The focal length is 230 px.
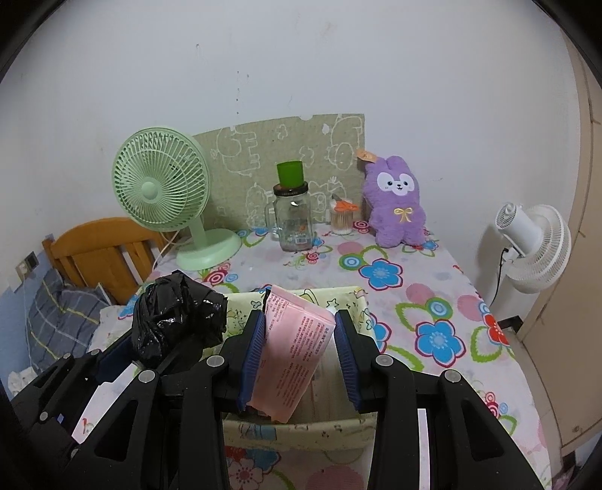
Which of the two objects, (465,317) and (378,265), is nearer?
(465,317)

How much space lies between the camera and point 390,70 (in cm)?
38.7

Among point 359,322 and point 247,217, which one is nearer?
point 359,322

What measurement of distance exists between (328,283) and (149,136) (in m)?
0.416

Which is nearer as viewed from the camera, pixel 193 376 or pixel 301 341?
pixel 193 376

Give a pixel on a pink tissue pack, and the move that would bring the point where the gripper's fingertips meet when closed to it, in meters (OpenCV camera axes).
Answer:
(294, 350), offset (-0.004, 0.013, -0.011)

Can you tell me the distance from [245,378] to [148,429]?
41 mm

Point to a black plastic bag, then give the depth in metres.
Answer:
(173, 316), 0.111 metres

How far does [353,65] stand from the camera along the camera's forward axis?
391mm

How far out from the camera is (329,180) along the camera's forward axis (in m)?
0.562

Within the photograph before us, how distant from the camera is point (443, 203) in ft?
1.868

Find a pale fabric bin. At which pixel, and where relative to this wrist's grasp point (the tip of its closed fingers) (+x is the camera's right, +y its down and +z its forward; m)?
(297, 433), offset (-0.003, 0.083, -0.004)

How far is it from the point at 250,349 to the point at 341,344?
41 mm

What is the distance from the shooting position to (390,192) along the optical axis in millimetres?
460

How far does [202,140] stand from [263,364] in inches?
22.65

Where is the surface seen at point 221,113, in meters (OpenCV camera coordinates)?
(-0.191, -0.355, 0.467)

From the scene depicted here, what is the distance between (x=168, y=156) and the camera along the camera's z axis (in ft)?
1.044

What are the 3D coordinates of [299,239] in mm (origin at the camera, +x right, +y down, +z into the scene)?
(0, -38, 483)

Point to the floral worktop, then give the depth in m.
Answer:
(432,301), 0.332 m

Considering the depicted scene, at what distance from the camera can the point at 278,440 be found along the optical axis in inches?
5.12

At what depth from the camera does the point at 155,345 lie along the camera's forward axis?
103 mm
